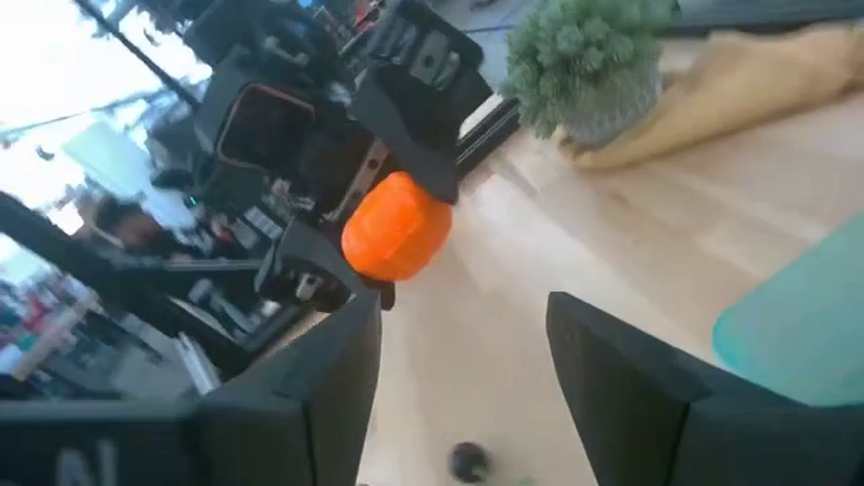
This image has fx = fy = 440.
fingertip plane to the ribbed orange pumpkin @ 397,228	8 centimetres
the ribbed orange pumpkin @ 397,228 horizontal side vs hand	left
